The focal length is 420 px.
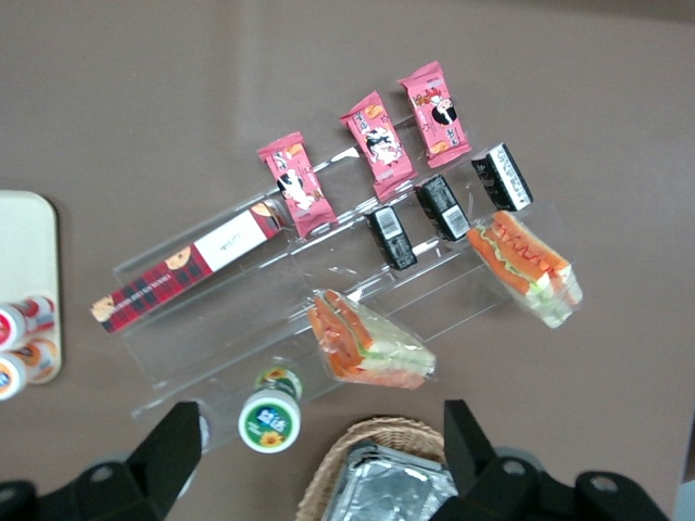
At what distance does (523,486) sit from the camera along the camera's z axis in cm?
8.9

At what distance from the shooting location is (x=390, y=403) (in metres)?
0.63

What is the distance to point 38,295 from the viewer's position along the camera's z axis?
579 mm

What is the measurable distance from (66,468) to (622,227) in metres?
0.90

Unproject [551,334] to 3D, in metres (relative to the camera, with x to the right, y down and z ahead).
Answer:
(0.302, 0.112, 0.632)

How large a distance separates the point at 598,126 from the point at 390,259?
1.289ft

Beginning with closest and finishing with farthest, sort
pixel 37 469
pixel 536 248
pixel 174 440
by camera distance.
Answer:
1. pixel 174 440
2. pixel 536 248
3. pixel 37 469

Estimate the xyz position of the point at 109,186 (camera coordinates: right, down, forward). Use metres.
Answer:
(-0.334, -0.103, 0.571)

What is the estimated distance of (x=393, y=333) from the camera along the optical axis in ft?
1.32

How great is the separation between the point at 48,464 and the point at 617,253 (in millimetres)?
901

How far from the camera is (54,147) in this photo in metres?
0.56

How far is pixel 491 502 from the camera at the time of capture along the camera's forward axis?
82 millimetres

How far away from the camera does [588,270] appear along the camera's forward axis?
624 millimetres

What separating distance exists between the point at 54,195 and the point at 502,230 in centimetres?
58.1

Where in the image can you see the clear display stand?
(291, 284)

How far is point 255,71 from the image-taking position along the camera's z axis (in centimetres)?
56.5

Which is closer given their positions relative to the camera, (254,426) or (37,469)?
(254,426)

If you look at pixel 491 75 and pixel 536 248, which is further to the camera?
pixel 491 75
